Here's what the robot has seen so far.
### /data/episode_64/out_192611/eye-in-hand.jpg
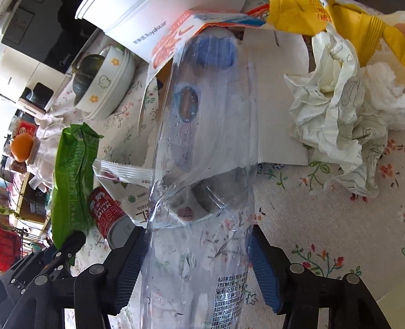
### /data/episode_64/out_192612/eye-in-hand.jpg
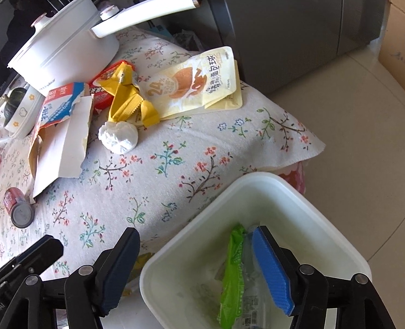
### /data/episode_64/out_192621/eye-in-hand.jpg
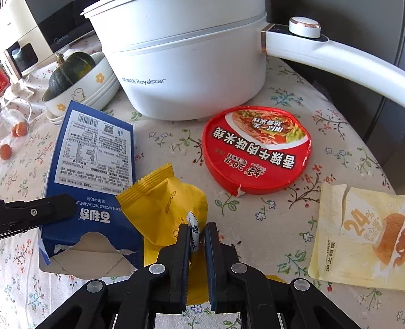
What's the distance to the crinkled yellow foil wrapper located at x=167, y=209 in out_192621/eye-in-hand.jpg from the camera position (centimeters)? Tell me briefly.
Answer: Depth: 11.1 centimeters.
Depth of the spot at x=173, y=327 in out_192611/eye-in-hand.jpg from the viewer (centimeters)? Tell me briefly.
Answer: Approximately 6.1 centimeters.
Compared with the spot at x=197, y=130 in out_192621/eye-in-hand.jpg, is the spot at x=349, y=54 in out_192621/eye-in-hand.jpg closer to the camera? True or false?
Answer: true
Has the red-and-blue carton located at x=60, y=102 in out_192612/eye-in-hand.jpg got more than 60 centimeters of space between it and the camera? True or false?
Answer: false
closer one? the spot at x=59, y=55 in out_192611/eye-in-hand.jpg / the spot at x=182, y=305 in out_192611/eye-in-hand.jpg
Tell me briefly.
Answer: the spot at x=182, y=305 in out_192611/eye-in-hand.jpg
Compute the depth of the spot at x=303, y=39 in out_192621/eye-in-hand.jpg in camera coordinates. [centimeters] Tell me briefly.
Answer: The camera is 15.6 centimeters from the spot at x=303, y=39 in out_192621/eye-in-hand.jpg.
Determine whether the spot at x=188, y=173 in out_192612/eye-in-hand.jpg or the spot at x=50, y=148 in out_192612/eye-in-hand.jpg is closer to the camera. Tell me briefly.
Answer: The spot at x=188, y=173 in out_192612/eye-in-hand.jpg, it seems.
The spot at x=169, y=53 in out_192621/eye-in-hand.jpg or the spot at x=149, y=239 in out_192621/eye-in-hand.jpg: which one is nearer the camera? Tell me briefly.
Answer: The closer one is the spot at x=149, y=239 in out_192621/eye-in-hand.jpg.
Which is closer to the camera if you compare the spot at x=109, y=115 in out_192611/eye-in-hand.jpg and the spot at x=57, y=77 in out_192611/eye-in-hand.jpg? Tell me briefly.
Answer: The spot at x=109, y=115 in out_192611/eye-in-hand.jpg, by the look of it.
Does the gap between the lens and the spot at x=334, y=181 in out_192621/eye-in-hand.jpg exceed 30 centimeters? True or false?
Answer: false
